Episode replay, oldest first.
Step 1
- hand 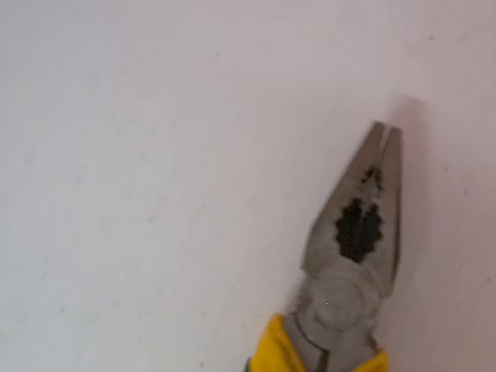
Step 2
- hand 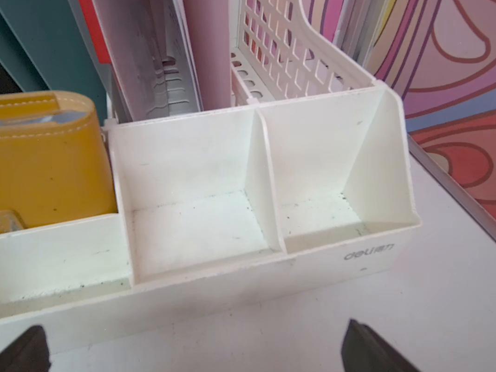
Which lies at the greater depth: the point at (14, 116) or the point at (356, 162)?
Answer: the point at (356, 162)
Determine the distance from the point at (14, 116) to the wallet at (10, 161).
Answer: approximately 1.9 centimetres
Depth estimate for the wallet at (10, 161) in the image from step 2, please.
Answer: approximately 12.0 centimetres
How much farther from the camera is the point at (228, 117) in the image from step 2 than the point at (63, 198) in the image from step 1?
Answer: 4.1 centimetres
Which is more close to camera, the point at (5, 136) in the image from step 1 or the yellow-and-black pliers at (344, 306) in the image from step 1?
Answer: the yellow-and-black pliers at (344, 306) in the image from step 1
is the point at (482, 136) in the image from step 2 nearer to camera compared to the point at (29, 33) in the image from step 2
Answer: nope
